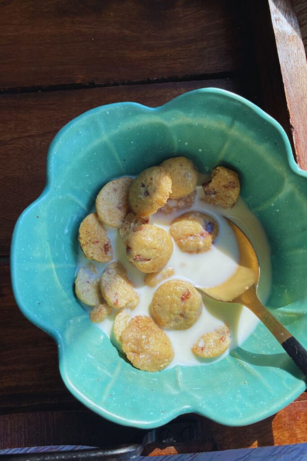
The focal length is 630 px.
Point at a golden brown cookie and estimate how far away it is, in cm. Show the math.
Pixel: (146, 345)
Edge pixels: (130, 321), (163, 368)
Apparent span = √((163 - 130)² + (368 - 321)²) = 57 px
Actual span ≈ 2.9 cm
Distance from the camera = focal length × actual span / apparent span = 630 × 2.9 / 57 = 32.1 cm
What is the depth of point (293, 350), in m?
0.299
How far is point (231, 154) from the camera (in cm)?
32.2
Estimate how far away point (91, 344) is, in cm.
31.5
